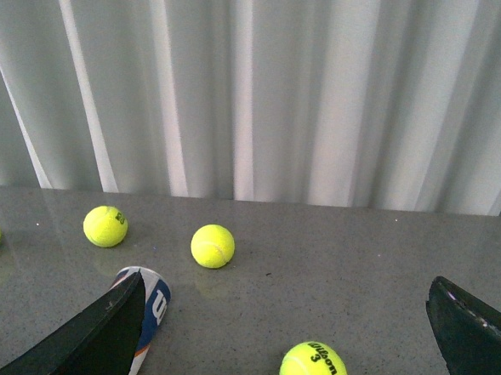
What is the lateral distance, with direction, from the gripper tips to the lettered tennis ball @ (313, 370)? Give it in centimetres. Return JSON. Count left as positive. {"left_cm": -4.7}
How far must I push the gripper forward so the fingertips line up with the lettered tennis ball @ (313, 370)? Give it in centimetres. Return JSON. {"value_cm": 11.9}
